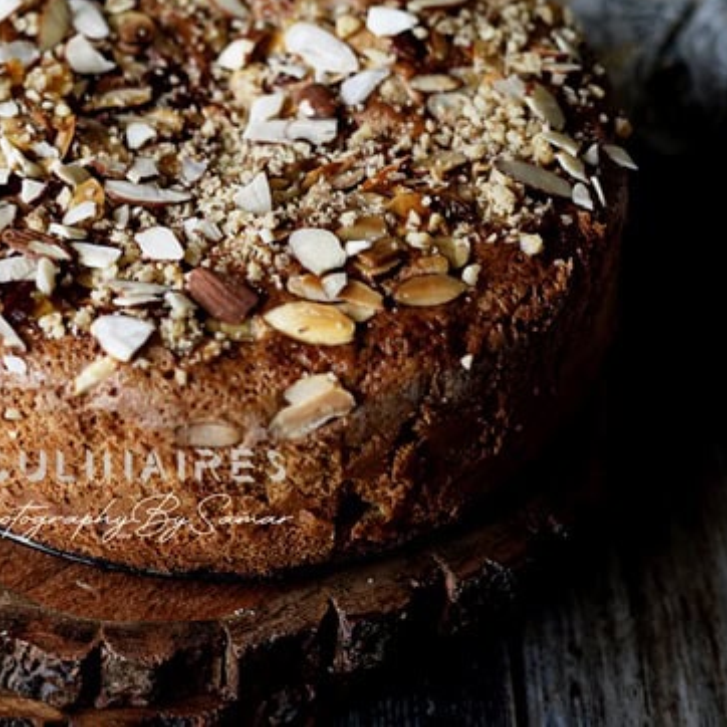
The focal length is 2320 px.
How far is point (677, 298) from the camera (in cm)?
66.7
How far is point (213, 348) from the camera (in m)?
0.51
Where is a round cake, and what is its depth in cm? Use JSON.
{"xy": [207, 231], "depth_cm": 52.9}
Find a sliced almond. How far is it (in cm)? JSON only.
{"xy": [145, 193], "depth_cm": 53.7}
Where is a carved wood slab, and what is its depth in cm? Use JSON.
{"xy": [103, 605], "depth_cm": 53.6}
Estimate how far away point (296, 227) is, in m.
0.53
